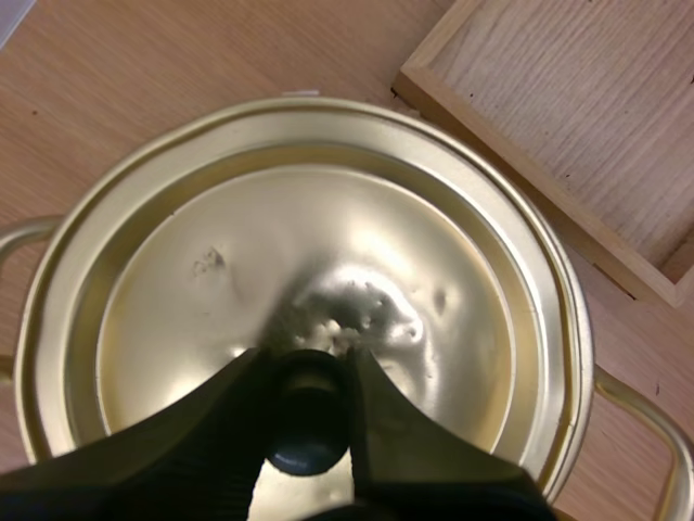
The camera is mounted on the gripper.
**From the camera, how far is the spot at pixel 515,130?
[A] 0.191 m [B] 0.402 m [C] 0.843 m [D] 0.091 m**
A

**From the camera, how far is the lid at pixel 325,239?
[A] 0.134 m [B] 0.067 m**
A

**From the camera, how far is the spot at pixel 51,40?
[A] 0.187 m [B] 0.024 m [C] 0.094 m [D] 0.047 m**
A

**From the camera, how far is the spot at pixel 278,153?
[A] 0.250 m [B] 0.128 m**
B

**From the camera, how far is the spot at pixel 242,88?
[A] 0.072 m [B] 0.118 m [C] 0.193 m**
C

